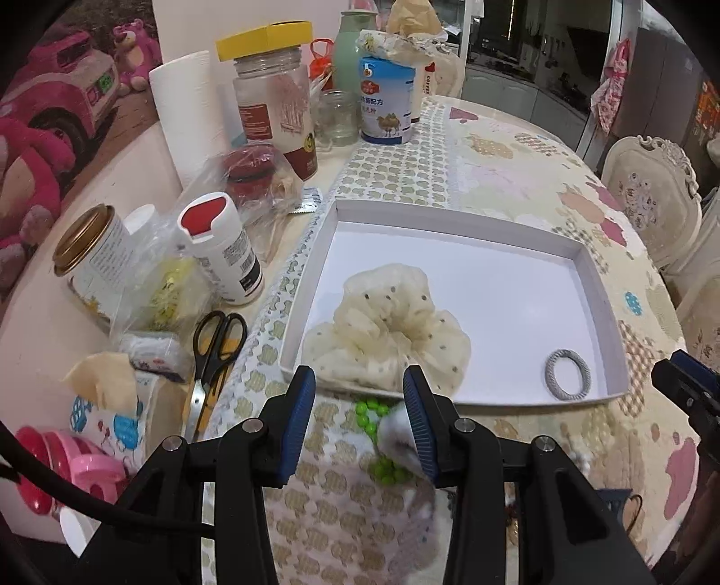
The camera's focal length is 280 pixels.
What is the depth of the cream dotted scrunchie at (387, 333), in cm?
22.7
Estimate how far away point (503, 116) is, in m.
0.655
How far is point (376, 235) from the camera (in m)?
0.315
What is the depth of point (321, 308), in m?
0.260
